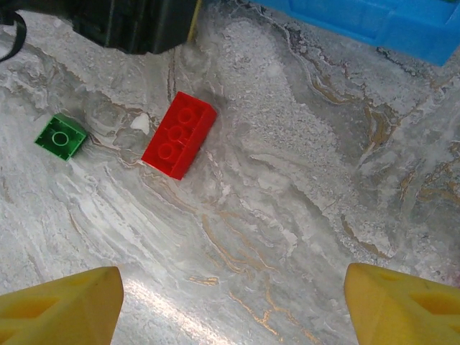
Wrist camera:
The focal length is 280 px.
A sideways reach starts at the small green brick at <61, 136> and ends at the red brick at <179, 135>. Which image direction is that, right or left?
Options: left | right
right
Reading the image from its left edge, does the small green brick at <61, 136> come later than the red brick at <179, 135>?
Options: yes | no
no
